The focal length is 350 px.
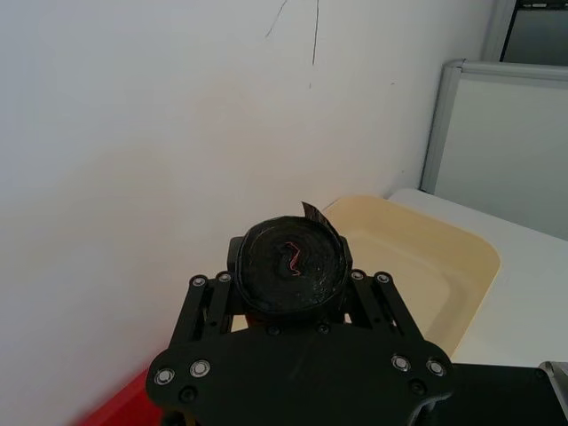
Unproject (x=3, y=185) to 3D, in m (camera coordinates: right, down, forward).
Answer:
(-0.184, -0.020, 0.227)

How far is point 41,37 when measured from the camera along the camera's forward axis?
0.21 m

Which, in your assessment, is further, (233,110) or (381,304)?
(233,110)

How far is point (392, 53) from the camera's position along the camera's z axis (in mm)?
554

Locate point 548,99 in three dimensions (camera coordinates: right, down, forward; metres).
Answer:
(0.492, -0.218, 0.644)

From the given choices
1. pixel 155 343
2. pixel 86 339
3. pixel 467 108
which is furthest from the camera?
pixel 467 108

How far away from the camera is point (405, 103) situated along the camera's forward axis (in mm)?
654

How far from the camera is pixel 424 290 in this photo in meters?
0.51

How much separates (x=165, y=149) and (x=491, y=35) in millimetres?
982

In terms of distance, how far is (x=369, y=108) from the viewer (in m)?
0.56

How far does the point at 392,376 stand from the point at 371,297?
4.8 centimetres

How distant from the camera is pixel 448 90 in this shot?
744 mm

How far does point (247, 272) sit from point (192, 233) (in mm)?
241

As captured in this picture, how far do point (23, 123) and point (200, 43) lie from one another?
0.15m

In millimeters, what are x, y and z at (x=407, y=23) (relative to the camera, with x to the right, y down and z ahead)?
(198, -311, 558)

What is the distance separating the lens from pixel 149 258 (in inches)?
13.27

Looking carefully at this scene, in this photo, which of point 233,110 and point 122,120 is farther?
point 233,110

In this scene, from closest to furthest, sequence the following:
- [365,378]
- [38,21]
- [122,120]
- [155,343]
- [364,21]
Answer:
[365,378] → [38,21] → [122,120] → [155,343] → [364,21]

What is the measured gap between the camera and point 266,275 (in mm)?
139

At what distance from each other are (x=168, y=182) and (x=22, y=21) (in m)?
0.15

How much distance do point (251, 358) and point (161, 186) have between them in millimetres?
246

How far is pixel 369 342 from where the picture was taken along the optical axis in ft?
0.36
